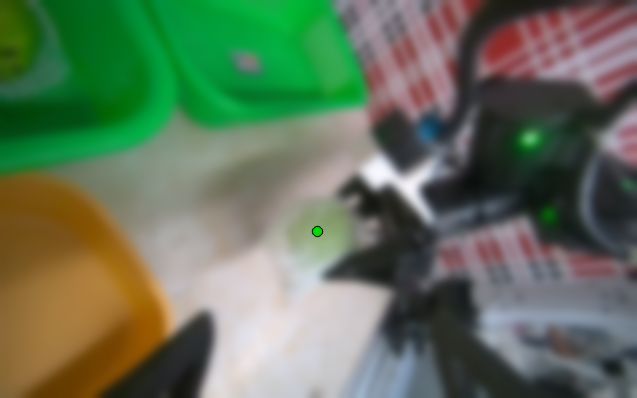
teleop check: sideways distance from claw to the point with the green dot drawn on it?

Left 0.4 cm

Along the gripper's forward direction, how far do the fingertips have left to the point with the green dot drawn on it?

10.9 cm

